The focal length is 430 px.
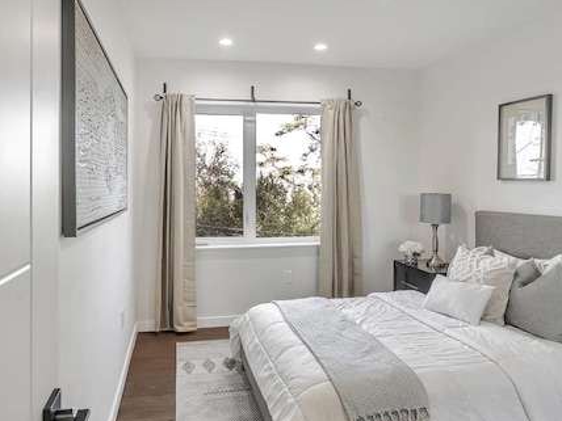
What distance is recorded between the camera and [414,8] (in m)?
3.07

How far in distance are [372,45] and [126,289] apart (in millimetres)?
2980

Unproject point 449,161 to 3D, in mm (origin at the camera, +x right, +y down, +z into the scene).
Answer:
(1660, -478, 4203)

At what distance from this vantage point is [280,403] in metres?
1.96

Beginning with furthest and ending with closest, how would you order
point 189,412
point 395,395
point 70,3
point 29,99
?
point 189,412
point 395,395
point 70,3
point 29,99

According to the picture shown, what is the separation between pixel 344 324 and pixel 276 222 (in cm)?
218

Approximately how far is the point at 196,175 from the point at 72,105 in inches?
117

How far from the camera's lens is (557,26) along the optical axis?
2980mm

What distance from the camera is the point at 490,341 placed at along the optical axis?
2228 millimetres

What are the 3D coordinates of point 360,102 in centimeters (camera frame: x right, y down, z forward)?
(84, -114, 455)

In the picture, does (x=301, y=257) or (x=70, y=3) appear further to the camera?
(x=301, y=257)

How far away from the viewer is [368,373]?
1918 millimetres

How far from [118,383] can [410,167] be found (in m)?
3.53

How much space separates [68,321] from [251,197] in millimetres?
3116

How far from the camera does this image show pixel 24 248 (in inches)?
24.6

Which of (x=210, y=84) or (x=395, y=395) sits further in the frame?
(x=210, y=84)

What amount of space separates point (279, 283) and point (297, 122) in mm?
1739

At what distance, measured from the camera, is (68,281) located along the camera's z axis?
1.51 metres

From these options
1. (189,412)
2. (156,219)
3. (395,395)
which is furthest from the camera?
(156,219)

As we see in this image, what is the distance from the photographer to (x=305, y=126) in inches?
184

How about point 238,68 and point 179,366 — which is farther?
point 238,68

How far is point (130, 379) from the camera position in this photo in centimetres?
319

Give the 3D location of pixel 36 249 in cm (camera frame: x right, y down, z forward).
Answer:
(-38, 6, 68)
